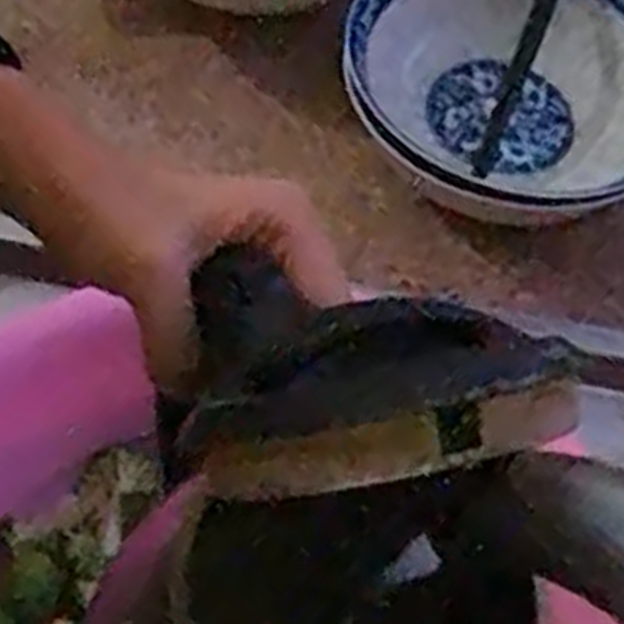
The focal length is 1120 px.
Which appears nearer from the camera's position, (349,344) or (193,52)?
(349,344)

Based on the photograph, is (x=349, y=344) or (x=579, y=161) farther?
(x=579, y=161)

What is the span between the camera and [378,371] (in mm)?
221

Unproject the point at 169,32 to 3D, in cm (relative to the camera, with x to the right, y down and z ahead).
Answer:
(-8.3, -16.3, 64.9)

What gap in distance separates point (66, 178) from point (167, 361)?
0.223 ft

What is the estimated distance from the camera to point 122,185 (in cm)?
34.7

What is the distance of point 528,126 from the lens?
2.018 ft

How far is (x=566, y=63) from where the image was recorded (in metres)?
0.625

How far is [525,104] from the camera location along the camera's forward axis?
2.039 ft

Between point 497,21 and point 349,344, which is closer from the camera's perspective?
point 349,344

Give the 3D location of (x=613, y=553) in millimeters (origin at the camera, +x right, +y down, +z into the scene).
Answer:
(48, 38, 182)

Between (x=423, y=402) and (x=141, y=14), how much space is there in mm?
492

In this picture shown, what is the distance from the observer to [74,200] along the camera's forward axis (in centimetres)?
34.8

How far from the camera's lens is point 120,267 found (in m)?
0.339

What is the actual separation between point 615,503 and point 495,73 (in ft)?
1.538

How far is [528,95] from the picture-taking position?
2.044 ft

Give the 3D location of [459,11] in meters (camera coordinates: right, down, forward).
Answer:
(0.081, -0.165, 0.623)

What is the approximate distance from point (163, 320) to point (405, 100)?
31.4 centimetres

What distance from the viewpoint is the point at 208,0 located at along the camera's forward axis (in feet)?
2.154

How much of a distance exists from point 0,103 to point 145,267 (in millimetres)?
79

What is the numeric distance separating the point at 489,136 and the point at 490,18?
0.229 ft
